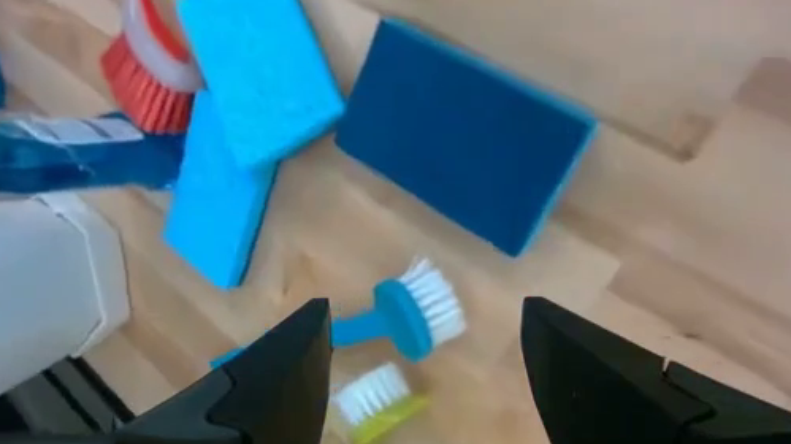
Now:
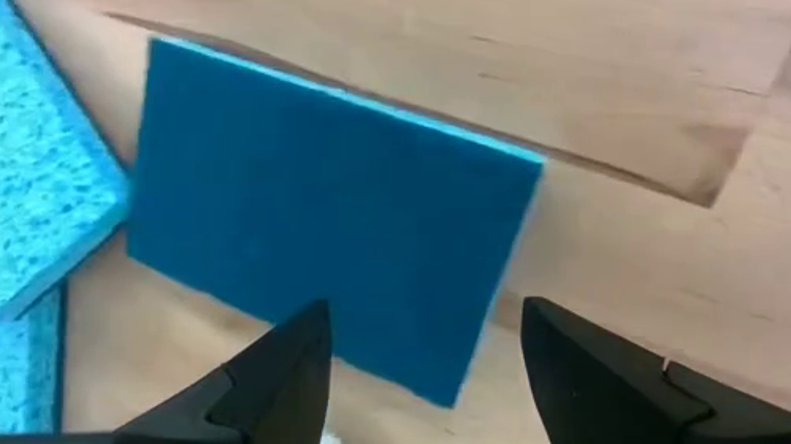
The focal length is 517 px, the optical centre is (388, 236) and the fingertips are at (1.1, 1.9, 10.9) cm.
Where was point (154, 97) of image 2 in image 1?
[374, 56]
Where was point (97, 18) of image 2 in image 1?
[345, 1]
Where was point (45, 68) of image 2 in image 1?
[305, 27]
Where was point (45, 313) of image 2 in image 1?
[263, 178]
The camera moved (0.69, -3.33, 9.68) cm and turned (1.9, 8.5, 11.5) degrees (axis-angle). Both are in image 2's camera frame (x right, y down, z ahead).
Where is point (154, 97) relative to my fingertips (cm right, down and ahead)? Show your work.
Match in image 1: (374, 56)
Lens distortion: small
With the camera's turn undone = (374, 56) rotated by (-1.9, -8.5, -11.5) degrees = (263, 86)
Parallax in x = 263 − 154 = 109 px
Pixels from centre = 263 − 388 = -125 px
Depth = (focal length × move right − pixels from centre × move ahead) ÷ parallax = (517 × 0.69 − (-125) × 9.68) ÷ 109 = (356.73 − (-1210)) ÷ 109 = 1566.73 ÷ 109 = 14.4 cm
Right of the camera = (x − centre x) × depth ÷ focal length = (154 − 388) × 14.4 ÷ 517 = -6.5 cm
Down from the camera = (y − centre y) × depth ÷ focal length = (97 − 236) × 14.4 ÷ 517 = -3.9 cm
Offset = (right, down, depth) − fingertips = (-6.5, -3.9, 14.4) − (1.1, 1.9, 10.9) = (-7.6, -5.8, 3.5) cm
Would closing now pinch that exact spot? no
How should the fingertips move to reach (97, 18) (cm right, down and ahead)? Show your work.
Match in image 1: (345, 1)
Lens distortion: small
With the camera's turn undone = (345, 1) rotated by (-1.9, -8.5, -11.5) degrees = (222, 36)
Parallax in x = 222 − 97 = 125 px
Pixels from centre = 222 − 388 = -166 px
Depth = (focal length × move right − pixels from centre × move ahead) ÷ parallax = (517 × 0.69 − (-166) × 9.68) ÷ 125 = (356.73 − (-1606.88)) ÷ 125 = 1963.61 ÷ 125 = 15.7 cm
Right of the camera = (x − centre x) × depth ÷ focal length = (97 − 388) × 15.7 ÷ 517 = -8.8 cm
Down from the camera = (y − centre y) × depth ÷ focal length = (18 − 236) × 15.7 ÷ 517 = -6.6 cm
Offset = (right, down, depth) − fingertips = (-8.8, -6.6, 15.7) − (1.1, 1.9, 10.9) = (-9.9, -8.5, 4.8) cm
Would closing now pinch that exact spot? no
